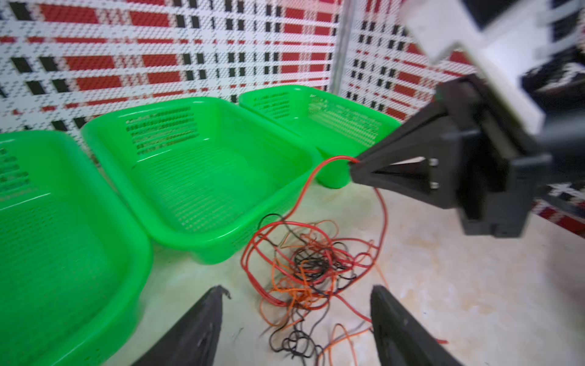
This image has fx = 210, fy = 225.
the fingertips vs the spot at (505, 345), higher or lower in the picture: higher
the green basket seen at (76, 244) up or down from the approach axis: down
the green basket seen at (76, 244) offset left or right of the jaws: 11.9 inches to the left
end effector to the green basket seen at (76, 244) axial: 6.3 inches
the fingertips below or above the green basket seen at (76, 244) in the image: below
